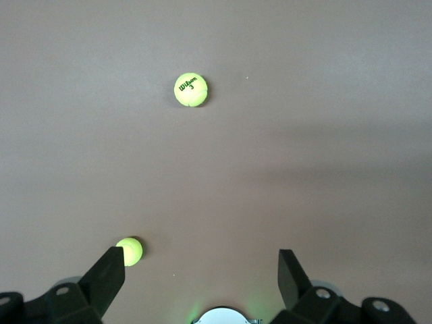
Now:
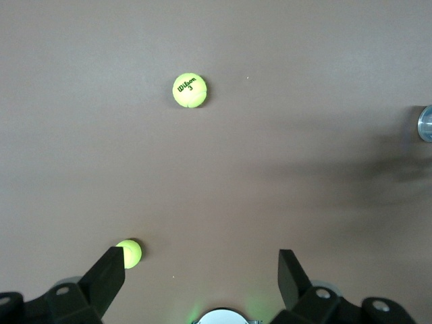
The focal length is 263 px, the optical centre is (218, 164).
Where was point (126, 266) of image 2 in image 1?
[127, 265]
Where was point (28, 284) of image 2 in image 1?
[28, 284]
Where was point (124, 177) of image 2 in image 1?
[126, 175]
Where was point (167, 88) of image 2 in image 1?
[169, 88]
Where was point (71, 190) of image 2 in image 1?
[73, 188]
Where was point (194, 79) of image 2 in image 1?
[195, 79]
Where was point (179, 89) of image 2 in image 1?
[181, 88]
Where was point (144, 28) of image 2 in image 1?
[147, 29]
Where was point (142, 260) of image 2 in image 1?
[142, 258]
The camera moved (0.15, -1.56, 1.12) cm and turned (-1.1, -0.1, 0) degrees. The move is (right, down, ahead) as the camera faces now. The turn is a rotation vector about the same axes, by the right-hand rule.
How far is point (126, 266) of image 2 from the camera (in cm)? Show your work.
Same point in image 1: (127, 265)
Lens distortion: small
Corrected for the turn = (127, 265) rotated by (1.1, 0.1, 0) degrees = (128, 259)
Parallax in y = 259 − 266 = -7 px, too small to triangulate
Depth by eye ≈ 62.3 cm
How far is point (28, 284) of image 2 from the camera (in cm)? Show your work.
Same point in image 1: (28, 284)
Lens distortion: small
Corrected for the turn = (28, 284) rotated by (1.1, 0.1, 0) degrees = (30, 278)
Parallax in y = 278 − 284 = -6 px, too small to triangulate
Depth by eye ≈ 71.8 cm
